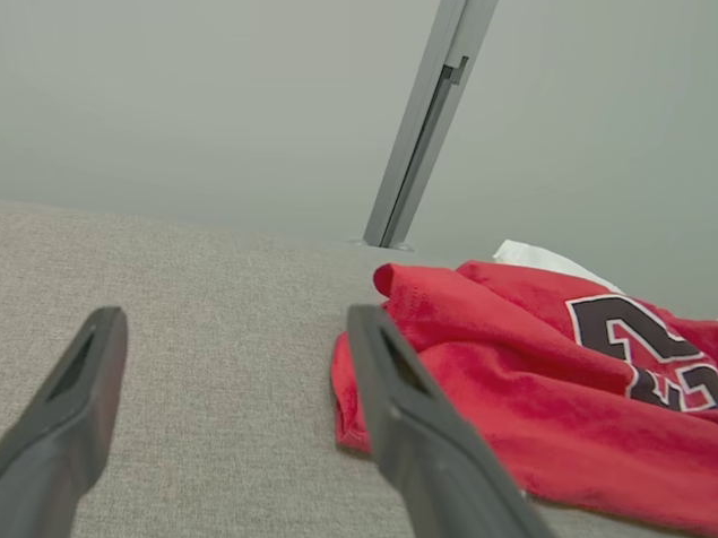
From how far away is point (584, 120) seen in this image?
0.781m

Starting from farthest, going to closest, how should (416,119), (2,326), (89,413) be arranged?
(416,119), (2,326), (89,413)

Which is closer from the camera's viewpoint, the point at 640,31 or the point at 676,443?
the point at 676,443

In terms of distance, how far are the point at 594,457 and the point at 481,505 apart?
241 mm

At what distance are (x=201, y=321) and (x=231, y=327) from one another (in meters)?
0.017

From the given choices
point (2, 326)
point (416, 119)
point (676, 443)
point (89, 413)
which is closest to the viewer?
point (89, 413)

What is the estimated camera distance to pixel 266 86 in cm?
65.6

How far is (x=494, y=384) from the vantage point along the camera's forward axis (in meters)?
0.300

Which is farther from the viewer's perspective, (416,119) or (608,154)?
(608,154)

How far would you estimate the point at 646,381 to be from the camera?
0.330m

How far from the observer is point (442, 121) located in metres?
0.742

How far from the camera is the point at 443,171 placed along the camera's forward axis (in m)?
0.782

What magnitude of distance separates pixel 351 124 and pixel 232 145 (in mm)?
151

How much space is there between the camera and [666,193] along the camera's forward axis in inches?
34.04

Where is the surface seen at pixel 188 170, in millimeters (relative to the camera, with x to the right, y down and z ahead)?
(-214, -124, 685)

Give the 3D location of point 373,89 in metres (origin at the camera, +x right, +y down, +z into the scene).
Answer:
(0.017, -0.217, 0.694)

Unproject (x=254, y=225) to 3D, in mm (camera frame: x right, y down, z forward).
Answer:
(-139, -57, 749)

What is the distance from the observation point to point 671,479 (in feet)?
0.964

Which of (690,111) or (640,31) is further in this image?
(690,111)

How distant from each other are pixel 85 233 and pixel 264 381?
0.628 ft

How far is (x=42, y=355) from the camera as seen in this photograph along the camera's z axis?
0.821ft

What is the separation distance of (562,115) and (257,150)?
0.393 meters

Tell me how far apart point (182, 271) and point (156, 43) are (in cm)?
36.8
